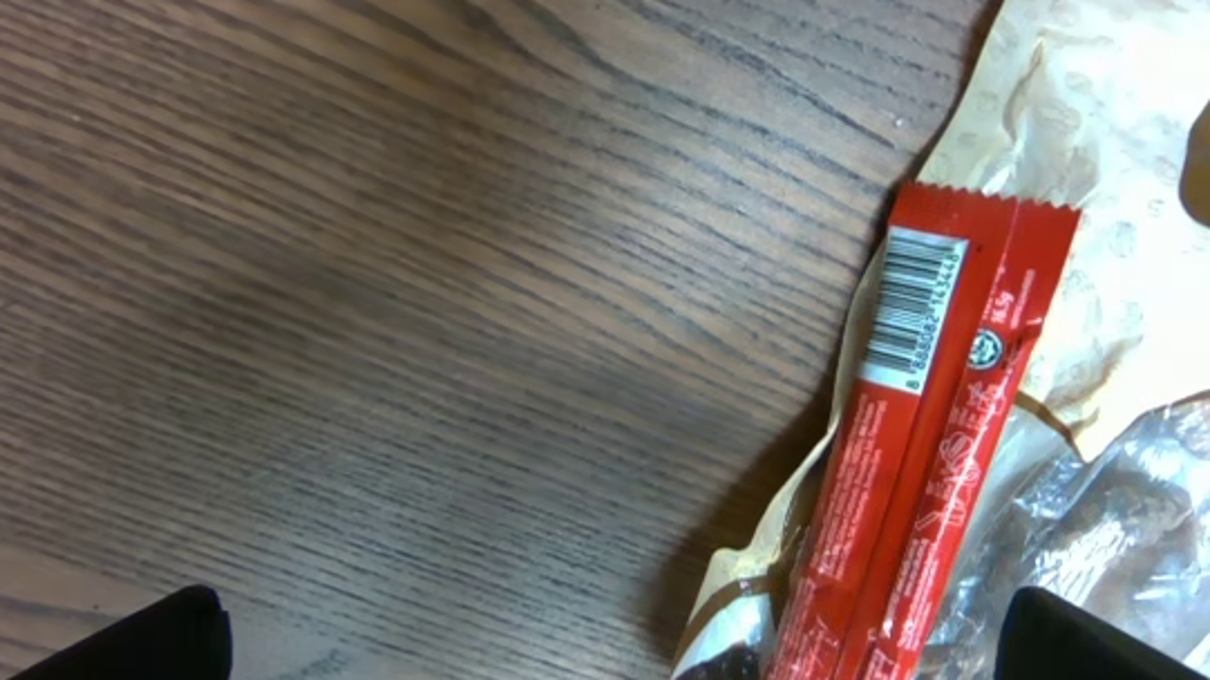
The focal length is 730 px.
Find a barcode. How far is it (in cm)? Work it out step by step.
Location: (922, 256)
Endpoints: (891, 385), (929, 234)
Size in pixels = sqrt((929 - 891)^2 + (385 - 234)^2) = 156 px
True size ≈ 3.2 cm
Depth = focal length * true size / size in pixels = 730 * 3.2 / 156 = 15.0 cm
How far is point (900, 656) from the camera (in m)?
0.15
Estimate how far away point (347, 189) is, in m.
0.15
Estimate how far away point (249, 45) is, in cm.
14.3
